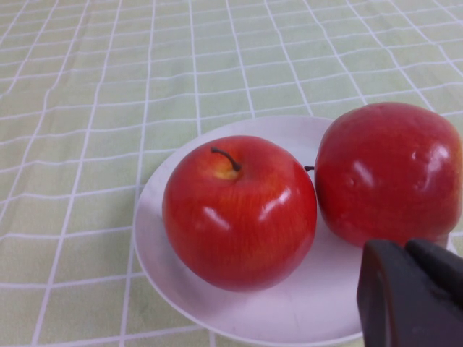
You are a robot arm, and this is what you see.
Q: One of the apples less wide than 100 millimeters?
A: yes
Q: Say the depth of the white plate. Give it in millimeters.
A: approx. 234 millimeters
